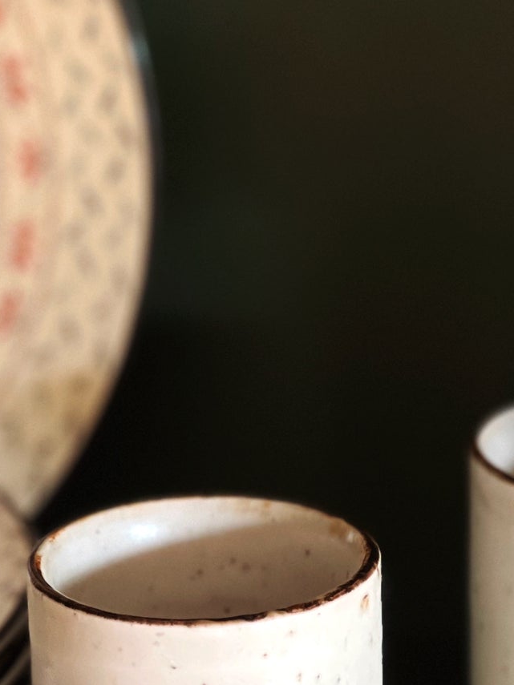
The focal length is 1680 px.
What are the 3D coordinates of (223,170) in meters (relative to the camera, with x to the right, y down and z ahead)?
(-0.01, -0.07, 0.65)

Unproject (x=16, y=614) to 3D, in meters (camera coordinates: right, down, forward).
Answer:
(-0.07, 0.08, 0.49)

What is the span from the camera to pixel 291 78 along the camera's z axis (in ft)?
2.10

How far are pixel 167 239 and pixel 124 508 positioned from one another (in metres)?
0.21

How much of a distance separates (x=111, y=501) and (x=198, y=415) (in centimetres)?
6

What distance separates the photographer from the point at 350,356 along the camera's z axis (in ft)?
2.17

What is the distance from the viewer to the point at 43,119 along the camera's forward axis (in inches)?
25.0

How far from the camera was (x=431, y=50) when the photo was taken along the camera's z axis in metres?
0.62

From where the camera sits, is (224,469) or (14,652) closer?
(14,652)

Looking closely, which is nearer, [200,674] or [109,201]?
[200,674]

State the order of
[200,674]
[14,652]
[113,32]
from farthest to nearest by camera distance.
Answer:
[113,32] → [14,652] → [200,674]

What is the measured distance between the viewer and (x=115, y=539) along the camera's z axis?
0.47 metres

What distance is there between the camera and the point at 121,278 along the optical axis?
63 cm

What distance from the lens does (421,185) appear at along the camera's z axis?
0.64 metres

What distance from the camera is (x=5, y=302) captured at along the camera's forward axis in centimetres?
65

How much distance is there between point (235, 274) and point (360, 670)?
262 mm

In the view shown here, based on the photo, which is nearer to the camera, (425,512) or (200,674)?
(200,674)

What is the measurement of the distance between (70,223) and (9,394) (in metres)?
0.07

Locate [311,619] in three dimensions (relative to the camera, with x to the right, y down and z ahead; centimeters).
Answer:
(1, 7, 41)

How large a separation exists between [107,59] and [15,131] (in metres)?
0.05

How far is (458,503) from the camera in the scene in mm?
665

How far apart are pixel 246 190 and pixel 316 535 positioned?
218 millimetres

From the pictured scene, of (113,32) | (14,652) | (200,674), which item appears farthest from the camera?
(113,32)
